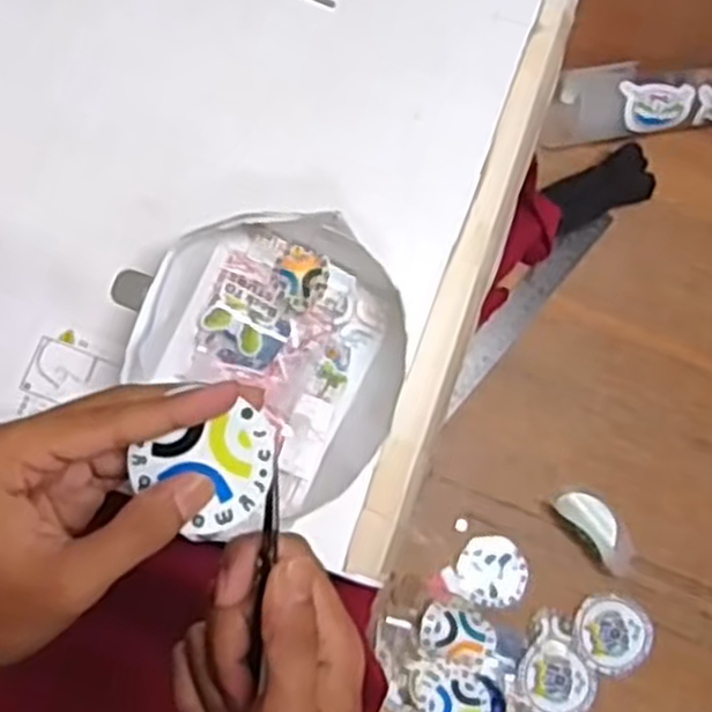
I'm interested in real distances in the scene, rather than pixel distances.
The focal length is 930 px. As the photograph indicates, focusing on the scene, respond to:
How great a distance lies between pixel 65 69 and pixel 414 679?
514 mm

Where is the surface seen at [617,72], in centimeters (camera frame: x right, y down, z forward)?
(22.6, -24.8, 83.2)

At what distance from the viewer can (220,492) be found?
1.195 ft

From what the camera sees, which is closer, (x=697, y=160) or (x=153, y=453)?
(x=153, y=453)

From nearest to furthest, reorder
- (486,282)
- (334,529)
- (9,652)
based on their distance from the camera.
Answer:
1. (9,652)
2. (334,529)
3. (486,282)

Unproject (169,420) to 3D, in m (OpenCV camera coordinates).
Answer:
(-0.071, 0.024, 0.345)

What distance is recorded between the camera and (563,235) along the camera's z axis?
828 mm

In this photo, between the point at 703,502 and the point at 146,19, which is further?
the point at 703,502

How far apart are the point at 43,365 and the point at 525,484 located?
1.342 ft

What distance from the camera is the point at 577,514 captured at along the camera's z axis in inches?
30.40

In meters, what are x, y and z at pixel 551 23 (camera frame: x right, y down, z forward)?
(0.136, -0.234, 0.666)

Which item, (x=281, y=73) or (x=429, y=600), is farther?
(x=429, y=600)

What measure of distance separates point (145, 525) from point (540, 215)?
1.701ft

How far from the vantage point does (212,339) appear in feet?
1.860

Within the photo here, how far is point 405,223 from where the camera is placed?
2.030 ft

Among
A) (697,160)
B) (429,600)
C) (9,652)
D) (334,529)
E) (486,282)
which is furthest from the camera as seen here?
(697,160)

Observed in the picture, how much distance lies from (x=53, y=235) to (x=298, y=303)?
0.161 metres

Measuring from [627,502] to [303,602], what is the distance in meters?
0.497

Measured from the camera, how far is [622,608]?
0.769 meters

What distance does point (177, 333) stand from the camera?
560mm

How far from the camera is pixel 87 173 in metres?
0.580

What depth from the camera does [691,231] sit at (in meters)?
0.842

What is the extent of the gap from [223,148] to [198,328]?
0.127 m
